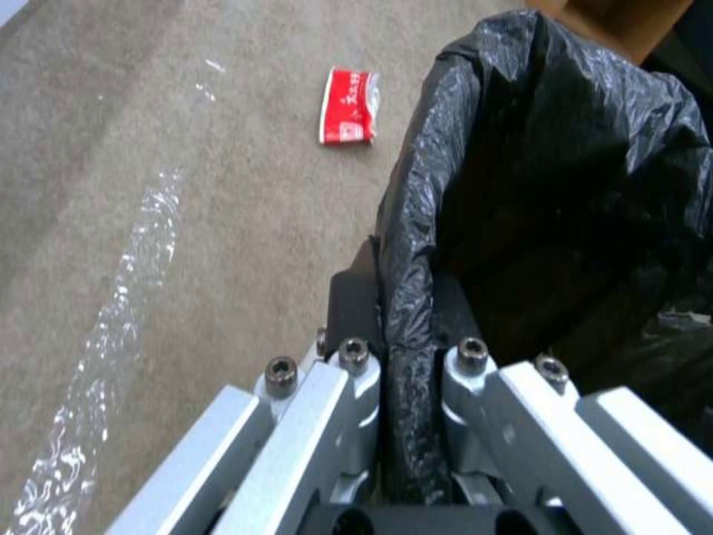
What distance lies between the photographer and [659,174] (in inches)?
6.40

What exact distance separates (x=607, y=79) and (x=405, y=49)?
0.772m

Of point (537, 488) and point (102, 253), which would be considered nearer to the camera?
point (537, 488)

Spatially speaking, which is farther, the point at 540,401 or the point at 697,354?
the point at 697,354

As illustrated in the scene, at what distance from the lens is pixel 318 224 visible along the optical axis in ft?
1.698

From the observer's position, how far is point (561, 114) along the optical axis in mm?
141

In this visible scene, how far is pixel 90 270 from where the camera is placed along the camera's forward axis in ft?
1.230

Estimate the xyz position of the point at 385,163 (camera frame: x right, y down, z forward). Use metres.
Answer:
(0.052, -0.136, 0.634)

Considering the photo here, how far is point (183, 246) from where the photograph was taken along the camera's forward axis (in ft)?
1.399

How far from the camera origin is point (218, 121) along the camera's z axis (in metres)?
0.528

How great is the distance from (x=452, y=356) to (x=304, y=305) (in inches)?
14.89

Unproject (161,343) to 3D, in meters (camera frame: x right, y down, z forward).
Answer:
(-0.201, 0.059, 0.373)

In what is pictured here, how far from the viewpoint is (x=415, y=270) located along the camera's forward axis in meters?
0.099

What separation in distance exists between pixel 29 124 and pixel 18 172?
5.5 cm

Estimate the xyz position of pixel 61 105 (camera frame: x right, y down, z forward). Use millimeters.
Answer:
(-363, -149, 441)

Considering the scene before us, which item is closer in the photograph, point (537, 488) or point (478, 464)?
point (537, 488)

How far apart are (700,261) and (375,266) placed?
0.576 feet

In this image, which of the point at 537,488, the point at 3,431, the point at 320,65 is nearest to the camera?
the point at 537,488

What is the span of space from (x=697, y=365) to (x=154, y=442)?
40.0cm

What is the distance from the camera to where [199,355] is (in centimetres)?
38.2

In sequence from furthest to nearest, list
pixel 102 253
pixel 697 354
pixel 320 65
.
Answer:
pixel 320 65 > pixel 102 253 > pixel 697 354

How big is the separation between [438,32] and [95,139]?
32.12 inches

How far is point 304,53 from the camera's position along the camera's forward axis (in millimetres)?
679
